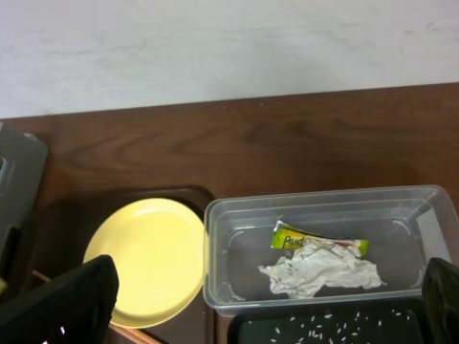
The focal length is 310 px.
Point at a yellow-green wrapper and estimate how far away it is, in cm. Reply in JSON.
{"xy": [289, 235], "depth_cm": 46.7}
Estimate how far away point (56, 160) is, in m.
0.56
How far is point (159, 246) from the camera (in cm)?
47.8
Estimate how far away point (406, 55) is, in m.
0.56
